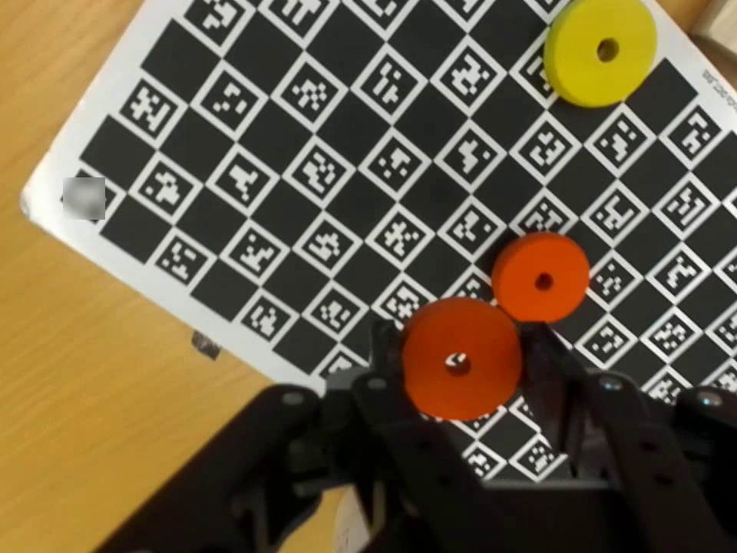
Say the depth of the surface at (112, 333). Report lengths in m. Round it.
approximately 0.25 meters
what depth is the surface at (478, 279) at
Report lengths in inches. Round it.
approximately 9 inches
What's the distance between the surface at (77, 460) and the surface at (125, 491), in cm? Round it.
approximately 3 centimeters
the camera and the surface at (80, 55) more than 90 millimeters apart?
yes
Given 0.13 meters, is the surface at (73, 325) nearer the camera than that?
no
